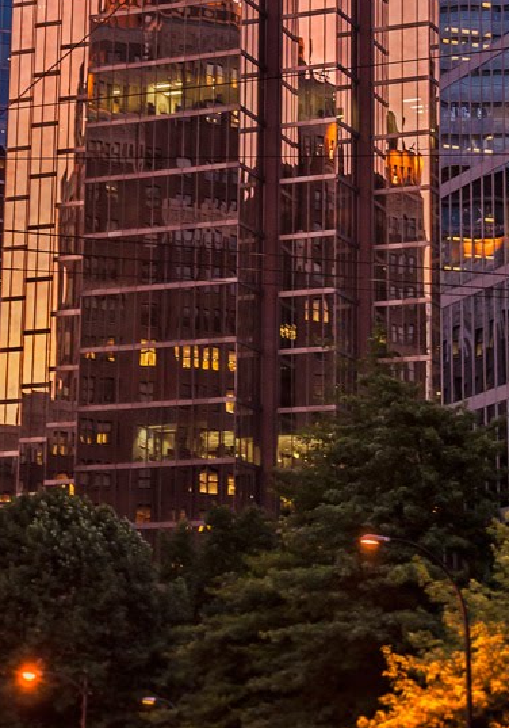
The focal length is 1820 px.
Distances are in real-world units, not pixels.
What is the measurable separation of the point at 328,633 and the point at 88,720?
19.9m

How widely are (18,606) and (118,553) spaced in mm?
4528

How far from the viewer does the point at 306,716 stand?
153ft

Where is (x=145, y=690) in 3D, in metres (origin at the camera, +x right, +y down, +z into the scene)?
(-3.82, 11.41, 64.61)

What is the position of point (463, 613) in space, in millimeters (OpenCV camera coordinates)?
(4595, 5461, 40555)

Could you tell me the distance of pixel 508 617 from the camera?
139 feet

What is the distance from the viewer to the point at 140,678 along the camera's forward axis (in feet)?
213

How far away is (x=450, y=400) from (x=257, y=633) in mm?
29408

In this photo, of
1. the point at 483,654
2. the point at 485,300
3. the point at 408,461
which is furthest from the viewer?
the point at 485,300

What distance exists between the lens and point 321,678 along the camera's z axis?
47.1m

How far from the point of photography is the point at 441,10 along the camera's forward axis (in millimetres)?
78667

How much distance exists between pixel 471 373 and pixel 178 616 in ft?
56.1

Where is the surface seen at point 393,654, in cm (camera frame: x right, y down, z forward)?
(333, 695, 4438)

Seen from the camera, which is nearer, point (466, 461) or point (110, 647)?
point (466, 461)

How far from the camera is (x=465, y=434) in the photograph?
164 feet

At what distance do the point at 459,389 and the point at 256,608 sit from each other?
2749 cm

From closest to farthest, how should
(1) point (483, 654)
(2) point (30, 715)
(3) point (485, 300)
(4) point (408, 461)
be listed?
(1) point (483, 654) → (4) point (408, 461) → (2) point (30, 715) → (3) point (485, 300)

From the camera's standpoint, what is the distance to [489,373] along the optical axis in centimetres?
7377

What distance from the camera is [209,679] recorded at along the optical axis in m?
51.3

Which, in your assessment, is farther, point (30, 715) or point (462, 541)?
point (30, 715)

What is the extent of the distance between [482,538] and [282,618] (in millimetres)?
5846

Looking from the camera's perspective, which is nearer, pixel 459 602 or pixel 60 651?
pixel 459 602

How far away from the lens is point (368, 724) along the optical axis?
43462 mm
